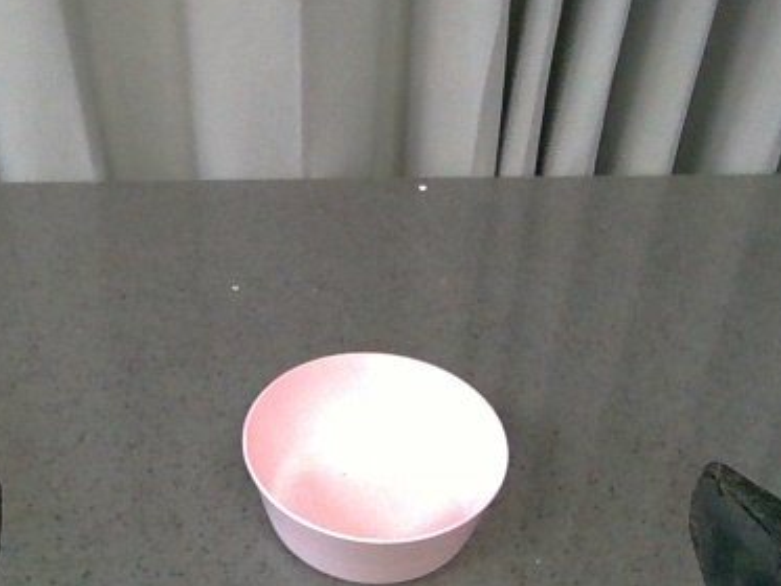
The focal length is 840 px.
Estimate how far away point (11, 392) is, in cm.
49.2
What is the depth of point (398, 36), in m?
0.670
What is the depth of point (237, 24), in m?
0.656
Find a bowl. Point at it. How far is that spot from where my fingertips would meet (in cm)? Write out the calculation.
Where the fingertips would meet: at (342, 486), depth: about 10.0 cm
Bowl: at (375, 457), depth: about 44.2 cm
Ahead = object depth - fingertip depth = 44.2 - 10.0 = 34.2 cm
Right of the fingertips: about 4.4 cm
Down from the fingertips: about 6.1 cm
Distance = sqrt(ahead^2 + right^2 + down^2) = sqrt(34.2^2 + 4.4^2 + 6.1^2) = 35.0 cm
